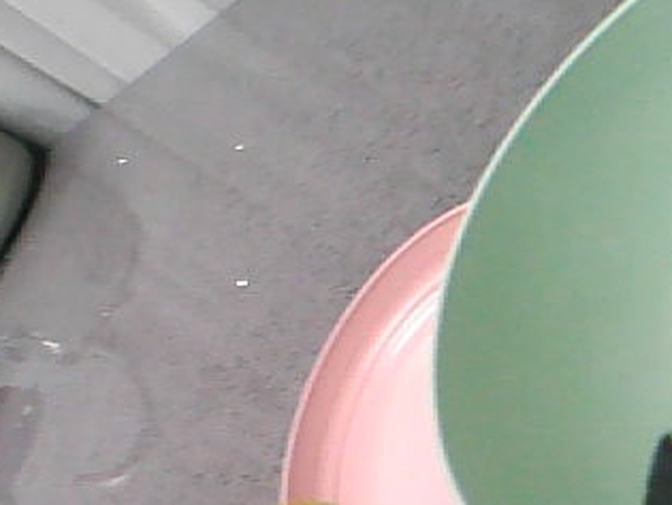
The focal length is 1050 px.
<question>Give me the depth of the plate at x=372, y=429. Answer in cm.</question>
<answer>47.8</answer>
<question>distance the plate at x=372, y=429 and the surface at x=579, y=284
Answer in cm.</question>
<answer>17.3</answer>
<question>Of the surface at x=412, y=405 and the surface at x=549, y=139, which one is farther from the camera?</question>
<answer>surface at x=412, y=405</answer>
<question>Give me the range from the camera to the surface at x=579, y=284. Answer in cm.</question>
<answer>33.2</answer>
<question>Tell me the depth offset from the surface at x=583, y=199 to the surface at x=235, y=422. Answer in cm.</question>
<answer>26.6</answer>
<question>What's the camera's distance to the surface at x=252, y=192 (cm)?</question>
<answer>74.7</answer>
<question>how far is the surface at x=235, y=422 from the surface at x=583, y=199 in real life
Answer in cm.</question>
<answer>31.9</answer>
